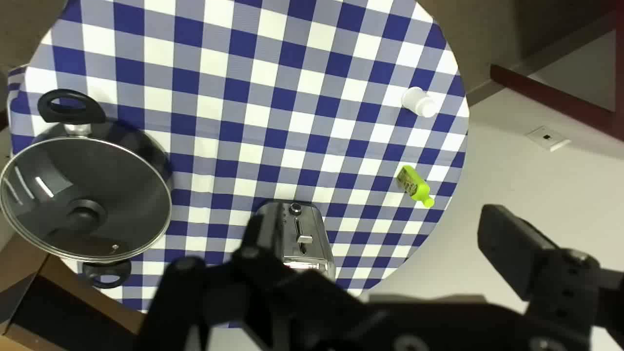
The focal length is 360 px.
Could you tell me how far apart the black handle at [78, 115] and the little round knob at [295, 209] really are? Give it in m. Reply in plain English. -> Straight-line distance, the black handle at [78, 115] to the little round knob at [295, 209]: 0.409 m.
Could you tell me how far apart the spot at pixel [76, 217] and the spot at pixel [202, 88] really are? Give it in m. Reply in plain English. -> Straight-line distance, the spot at pixel [76, 217] to the spot at pixel [202, 88]: 0.286 m.
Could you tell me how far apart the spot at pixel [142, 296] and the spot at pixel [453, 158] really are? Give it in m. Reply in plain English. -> Straight-line distance, the spot at pixel [142, 296] to the spot at pixel [453, 158]: 0.791 m.
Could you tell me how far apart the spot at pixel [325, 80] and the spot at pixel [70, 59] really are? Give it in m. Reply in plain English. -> Straight-line distance, the spot at pixel [325, 80] to the spot at pixel [70, 59]: 0.416 m.
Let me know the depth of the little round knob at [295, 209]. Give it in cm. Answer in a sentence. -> The range from the camera to the little round knob at [295, 209] is 74.4 cm.
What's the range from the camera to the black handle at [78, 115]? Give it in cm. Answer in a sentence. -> Seen from the camera, the black handle at [78, 115] lies at a depth of 51.0 cm.
